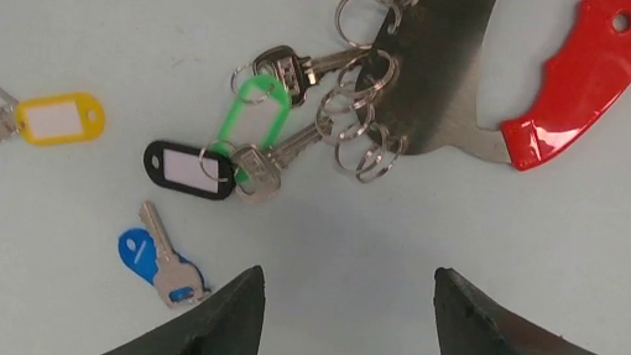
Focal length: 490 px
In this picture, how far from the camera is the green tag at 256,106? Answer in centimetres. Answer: 20.0 centimetres
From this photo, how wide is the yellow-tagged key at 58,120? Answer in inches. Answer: 0.8 inches
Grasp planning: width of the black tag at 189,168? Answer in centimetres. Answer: 2.1 centimetres
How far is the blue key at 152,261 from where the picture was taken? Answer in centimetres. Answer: 23.0 centimetres
